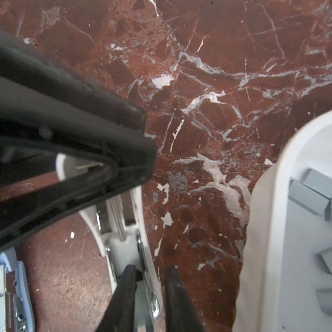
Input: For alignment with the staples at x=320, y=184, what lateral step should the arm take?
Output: right 12.8 centimeters
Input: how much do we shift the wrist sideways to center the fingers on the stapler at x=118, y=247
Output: left 1.3 centimeters
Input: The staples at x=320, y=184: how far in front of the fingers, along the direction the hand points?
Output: 5.4 centimeters
